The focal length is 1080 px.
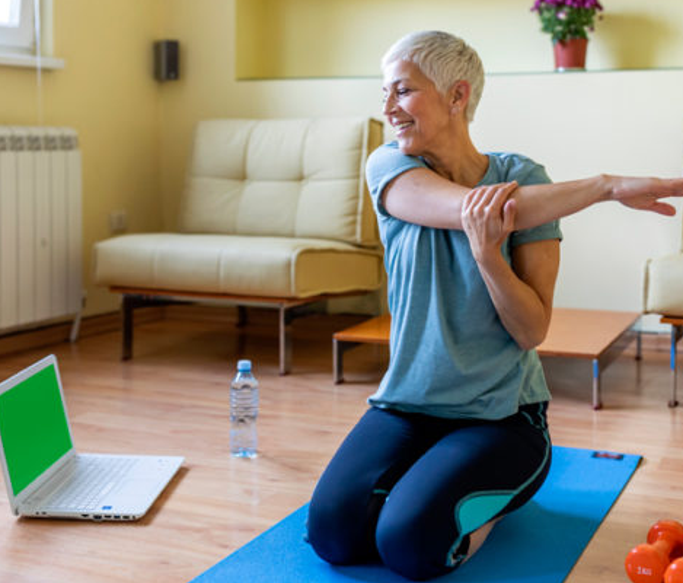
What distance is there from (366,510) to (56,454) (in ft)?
2.88

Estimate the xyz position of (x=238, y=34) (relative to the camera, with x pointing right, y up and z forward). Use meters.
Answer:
(-0.46, 1.15, 4.80)

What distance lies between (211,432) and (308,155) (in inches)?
63.1

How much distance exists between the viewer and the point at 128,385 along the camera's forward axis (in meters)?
3.53

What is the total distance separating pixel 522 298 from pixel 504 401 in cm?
22

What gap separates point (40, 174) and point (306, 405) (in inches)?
59.5

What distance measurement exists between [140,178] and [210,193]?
0.60 metres

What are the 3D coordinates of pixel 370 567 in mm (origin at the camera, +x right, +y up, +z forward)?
(52, -494, 1960)

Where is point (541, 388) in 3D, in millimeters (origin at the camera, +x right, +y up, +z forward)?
(391, -189, 2142)

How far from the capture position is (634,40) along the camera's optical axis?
14.4ft

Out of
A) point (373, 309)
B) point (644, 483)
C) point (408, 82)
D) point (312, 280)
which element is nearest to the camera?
point (408, 82)

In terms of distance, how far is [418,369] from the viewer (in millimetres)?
2025

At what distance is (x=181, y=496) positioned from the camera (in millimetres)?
2401

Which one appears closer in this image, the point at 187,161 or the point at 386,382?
the point at 386,382

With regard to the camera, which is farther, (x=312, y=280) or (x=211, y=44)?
(x=211, y=44)

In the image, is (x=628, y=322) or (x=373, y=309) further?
(x=373, y=309)

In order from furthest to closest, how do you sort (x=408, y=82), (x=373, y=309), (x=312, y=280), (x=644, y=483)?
(x=373, y=309), (x=312, y=280), (x=644, y=483), (x=408, y=82)

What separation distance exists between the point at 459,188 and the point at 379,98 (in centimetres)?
269

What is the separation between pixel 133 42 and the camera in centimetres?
475

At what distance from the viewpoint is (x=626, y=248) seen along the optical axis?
4.23m

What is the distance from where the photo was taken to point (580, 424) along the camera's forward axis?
306 cm

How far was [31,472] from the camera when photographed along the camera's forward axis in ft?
7.58

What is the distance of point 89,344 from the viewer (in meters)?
4.27
